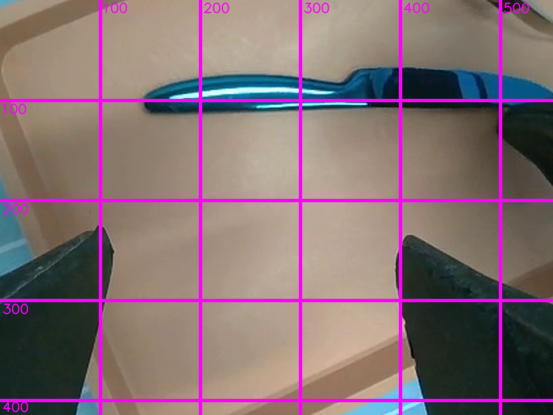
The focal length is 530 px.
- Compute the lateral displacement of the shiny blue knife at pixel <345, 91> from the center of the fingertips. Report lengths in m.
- 0.04 m right
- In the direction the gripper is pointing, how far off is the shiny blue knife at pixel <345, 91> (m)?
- Approx. 0.11 m
